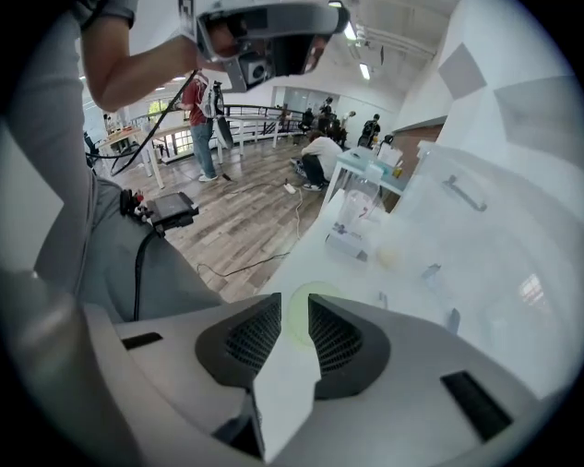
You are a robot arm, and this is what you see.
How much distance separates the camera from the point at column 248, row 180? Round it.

The depth is 181 centimeters.

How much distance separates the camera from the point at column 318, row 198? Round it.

The depth is 178 centimeters.

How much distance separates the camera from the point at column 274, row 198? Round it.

The depth is 161 centimeters.

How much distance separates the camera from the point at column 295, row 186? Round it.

The depth is 189 centimeters.

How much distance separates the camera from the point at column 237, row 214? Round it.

The depth is 134 centimeters.

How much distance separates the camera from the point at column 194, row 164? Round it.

The depth is 194 centimeters.

